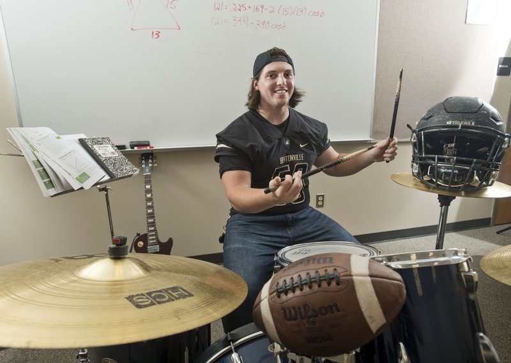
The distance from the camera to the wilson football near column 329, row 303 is 0.79 meters.
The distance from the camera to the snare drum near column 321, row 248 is 1.36 meters.
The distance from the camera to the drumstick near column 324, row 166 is 1.33 meters.
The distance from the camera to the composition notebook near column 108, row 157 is 1.75 meters.
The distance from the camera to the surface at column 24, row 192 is 2.08 meters.
